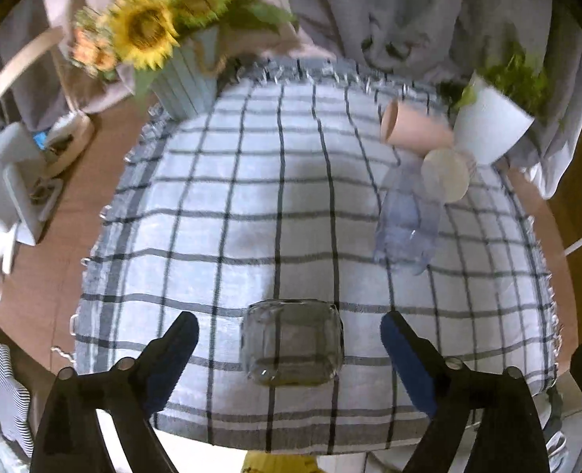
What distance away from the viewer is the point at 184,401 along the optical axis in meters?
0.177

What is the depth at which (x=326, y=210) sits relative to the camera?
0.910ft

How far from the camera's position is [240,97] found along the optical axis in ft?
1.273

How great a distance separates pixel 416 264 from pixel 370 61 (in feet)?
1.389

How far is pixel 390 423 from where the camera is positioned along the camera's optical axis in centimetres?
17.0

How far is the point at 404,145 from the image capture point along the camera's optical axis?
316 mm

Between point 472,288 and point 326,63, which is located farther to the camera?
point 326,63

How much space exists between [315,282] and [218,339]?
110mm

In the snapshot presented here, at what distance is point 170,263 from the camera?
24.0 cm

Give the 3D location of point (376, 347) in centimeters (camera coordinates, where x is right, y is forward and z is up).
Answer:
(8.3, 20.8, -10.7)

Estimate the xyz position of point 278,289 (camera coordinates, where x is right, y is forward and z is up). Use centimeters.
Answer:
(-1.2, 23.4, -5.1)

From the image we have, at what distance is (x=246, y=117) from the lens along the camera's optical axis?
0.357 m

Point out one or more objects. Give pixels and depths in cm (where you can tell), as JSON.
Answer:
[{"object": "checked cloth", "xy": [253, 216], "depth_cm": 27.0}, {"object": "clear squat glass cup", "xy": [292, 342]}]

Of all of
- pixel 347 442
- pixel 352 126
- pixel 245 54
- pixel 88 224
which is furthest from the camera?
pixel 245 54

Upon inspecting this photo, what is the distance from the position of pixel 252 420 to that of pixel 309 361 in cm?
11.9

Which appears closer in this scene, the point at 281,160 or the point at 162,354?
the point at 162,354

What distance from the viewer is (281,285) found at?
9.28 inches

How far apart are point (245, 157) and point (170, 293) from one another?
0.198 metres
